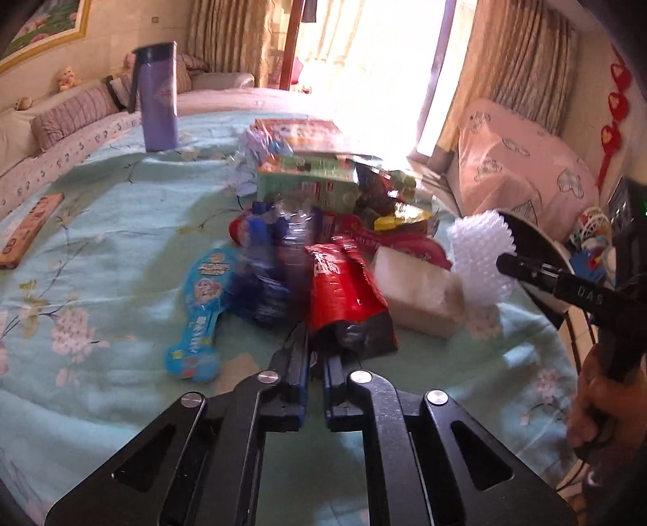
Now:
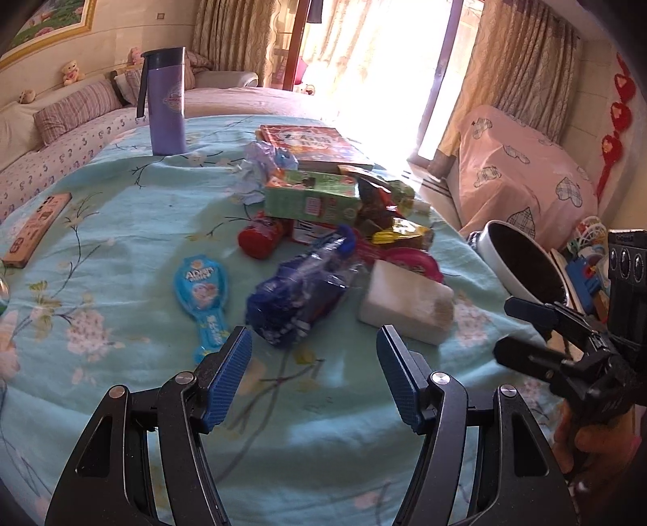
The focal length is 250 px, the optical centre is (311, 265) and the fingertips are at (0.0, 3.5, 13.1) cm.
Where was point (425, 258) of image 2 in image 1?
[431, 244]
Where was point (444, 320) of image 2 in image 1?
[455, 310]
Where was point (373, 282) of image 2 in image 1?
[376, 270]
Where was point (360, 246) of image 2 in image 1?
[361, 233]
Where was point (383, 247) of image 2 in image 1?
[385, 233]
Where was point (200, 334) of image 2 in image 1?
[185, 331]
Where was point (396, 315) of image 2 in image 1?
[402, 305]
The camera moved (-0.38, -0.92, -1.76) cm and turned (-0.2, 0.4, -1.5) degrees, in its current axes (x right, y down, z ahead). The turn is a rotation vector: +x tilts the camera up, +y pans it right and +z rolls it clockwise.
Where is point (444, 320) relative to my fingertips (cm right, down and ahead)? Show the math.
Same point in image 1: (455, 310)
Lens distortion: too large to triangulate
Depth by eye ≈ 17.8 cm
Right of the camera ≈ 10.7 cm
Down from the camera ≈ 4.4 cm
From the fingertips = (right, down, depth) - fingertips = (10.7, 4.4, 17.8) - (0.0, 3.5, 13.1) = (10.7, 0.9, 4.7) cm
Would closing now pinch that exact spot? no
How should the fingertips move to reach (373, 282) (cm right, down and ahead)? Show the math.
Same point in image 1: (376, 270)
Lens distortion: small
Corrected for the turn = (376, 270) rotated by (0.2, -0.4, 1.5) degrees = (374, 271)
Shift in y = 271 - 282 = -11 px
Pixels from centre = 271 - 265 = 6 px
Depth = (focal length * move down - pixels from centre * move ahead) / shift = (250 * (-0.92) - 6 * (-1.76)) / (-11) = (-230 - (-10.56)) / (-11) = -219.44 / (-11) = 19.9 cm
Right of the camera = (x - centre x) * depth / focal length = (373 - 311) * 19.9 / 250 = 4.9 cm
Down from the camera = (y - centre y) * depth / focal length = (282 - 265) * 19.9 / 250 = 1.4 cm
From the fingertips = (right, down, depth) - fingertips = (4.9, 1.4, 19.9) - (0.0, 3.5, 13.1) = (4.9, -2.1, 6.8) cm
Would closing now pinch that exact spot? no
